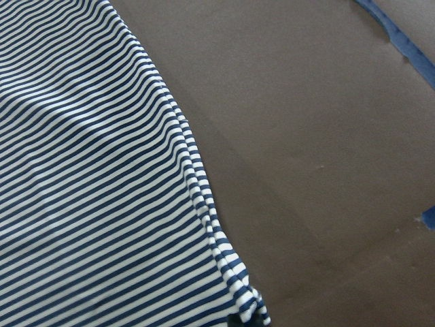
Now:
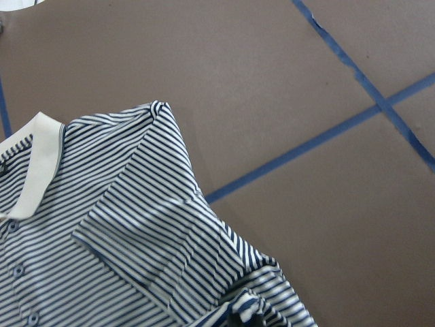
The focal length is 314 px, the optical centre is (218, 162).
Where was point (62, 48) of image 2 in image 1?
out of view
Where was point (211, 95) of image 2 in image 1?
out of view
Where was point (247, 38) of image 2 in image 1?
out of view
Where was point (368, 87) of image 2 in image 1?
out of view
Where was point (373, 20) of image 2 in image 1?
out of view
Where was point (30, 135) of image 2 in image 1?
out of view
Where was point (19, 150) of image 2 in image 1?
out of view
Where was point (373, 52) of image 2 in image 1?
out of view
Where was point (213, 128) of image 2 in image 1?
out of view
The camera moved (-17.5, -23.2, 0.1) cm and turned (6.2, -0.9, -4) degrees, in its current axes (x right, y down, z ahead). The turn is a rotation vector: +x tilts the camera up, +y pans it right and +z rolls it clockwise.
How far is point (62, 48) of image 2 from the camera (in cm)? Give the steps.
Match in image 1: out of view, so can't triangulate
Depth ≈ 43.4 cm
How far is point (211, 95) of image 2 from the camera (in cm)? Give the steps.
Match in image 1: out of view, so can't triangulate
Depth ≈ 36.6 cm
